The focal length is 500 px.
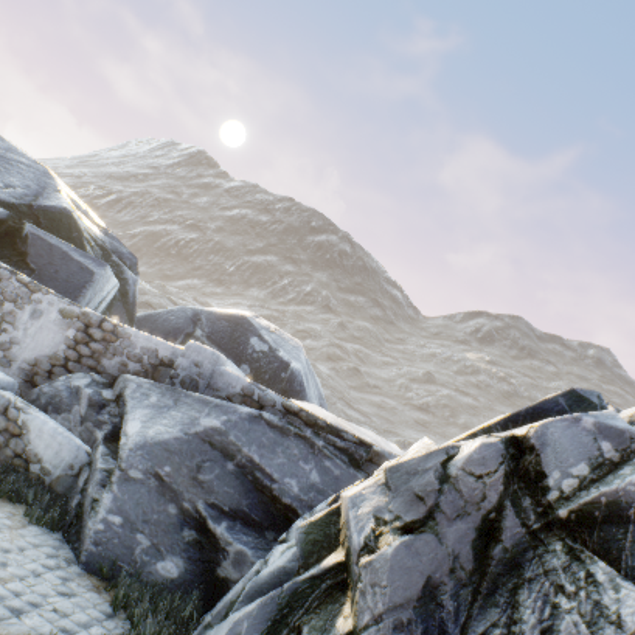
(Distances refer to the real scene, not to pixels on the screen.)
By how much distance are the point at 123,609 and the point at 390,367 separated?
210 feet

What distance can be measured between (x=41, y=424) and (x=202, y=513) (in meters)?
3.52

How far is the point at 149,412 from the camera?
823 centimetres

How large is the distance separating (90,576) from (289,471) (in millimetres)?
2913

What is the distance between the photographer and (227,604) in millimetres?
6168

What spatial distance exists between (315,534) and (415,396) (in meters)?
54.3

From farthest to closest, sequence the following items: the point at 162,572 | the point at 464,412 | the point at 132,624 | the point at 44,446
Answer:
the point at 464,412 → the point at 44,446 → the point at 162,572 → the point at 132,624

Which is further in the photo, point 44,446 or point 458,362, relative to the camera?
point 458,362

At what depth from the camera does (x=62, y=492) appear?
836 cm

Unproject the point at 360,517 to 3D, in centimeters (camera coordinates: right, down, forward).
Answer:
(44, 197, 524)

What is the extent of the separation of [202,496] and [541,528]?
15.6 ft

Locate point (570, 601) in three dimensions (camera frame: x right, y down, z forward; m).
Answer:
(1.89, 2.09, 3.95)

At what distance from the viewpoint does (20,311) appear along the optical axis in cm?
1040

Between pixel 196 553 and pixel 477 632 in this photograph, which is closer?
pixel 477 632

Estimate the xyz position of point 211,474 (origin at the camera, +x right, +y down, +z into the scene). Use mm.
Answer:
(-1582, 2313, 7820)

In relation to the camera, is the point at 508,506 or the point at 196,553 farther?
the point at 196,553

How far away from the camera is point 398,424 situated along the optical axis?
47.0 m

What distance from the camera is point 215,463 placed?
7.86 meters

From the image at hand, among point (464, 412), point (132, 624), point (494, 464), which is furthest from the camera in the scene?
point (464, 412)

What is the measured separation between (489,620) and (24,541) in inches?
227

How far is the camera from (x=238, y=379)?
9455 mm

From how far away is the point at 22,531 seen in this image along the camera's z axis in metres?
7.02

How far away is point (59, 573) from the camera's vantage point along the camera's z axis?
646 centimetres
